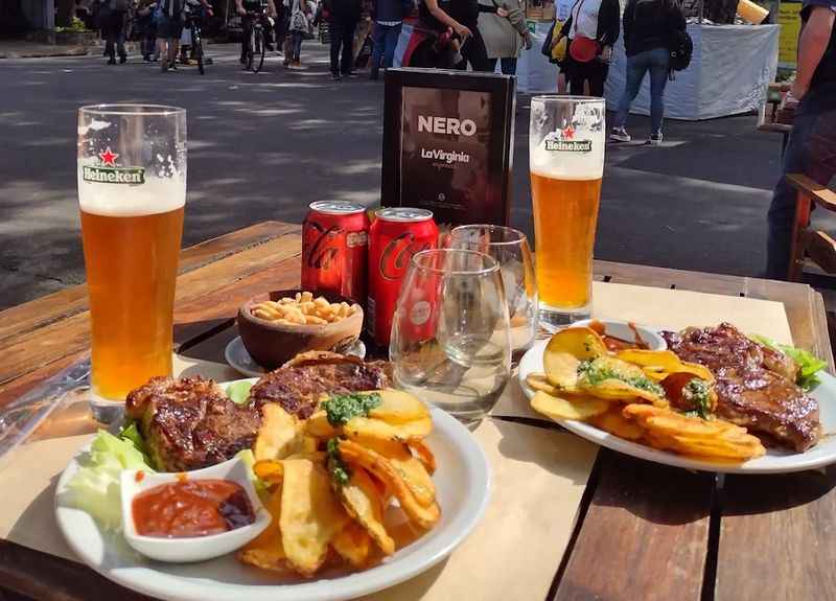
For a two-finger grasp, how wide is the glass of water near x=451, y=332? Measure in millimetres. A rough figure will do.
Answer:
86 millimeters
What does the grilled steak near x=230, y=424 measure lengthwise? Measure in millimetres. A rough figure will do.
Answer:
176 millimeters
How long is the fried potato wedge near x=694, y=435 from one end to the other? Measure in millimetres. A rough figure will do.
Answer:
100 millimeters
